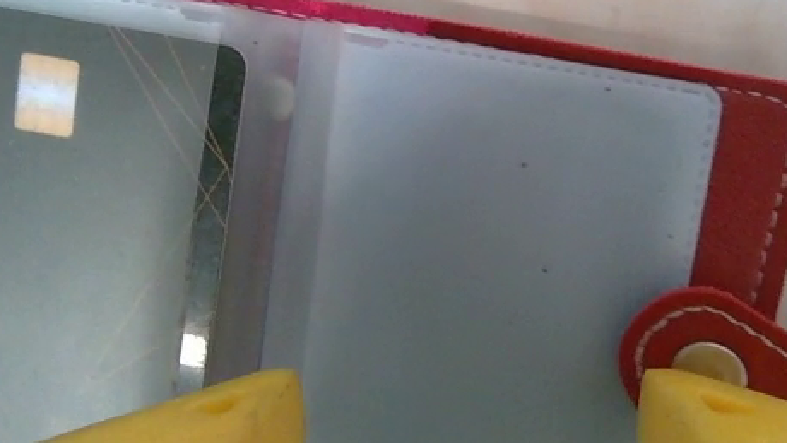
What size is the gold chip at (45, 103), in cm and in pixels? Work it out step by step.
Physical size ≈ 1.1 cm
Opposite edges: (42, 133), (50, 57)
Apparent size = √((50 - 42)² + (133 - 57)²) = 76 px
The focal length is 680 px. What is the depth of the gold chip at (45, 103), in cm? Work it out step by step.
Depth = focal length · physical size / apparent size = 680 · 1.1 / 76 = 9.8 cm
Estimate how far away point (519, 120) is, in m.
0.097
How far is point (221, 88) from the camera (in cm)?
9.7
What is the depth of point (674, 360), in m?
0.096
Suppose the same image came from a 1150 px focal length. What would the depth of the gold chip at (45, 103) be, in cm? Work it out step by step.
Depth = focal length · physical size / apparent size = 1150 · 1.1 / 76 = 16.6 cm
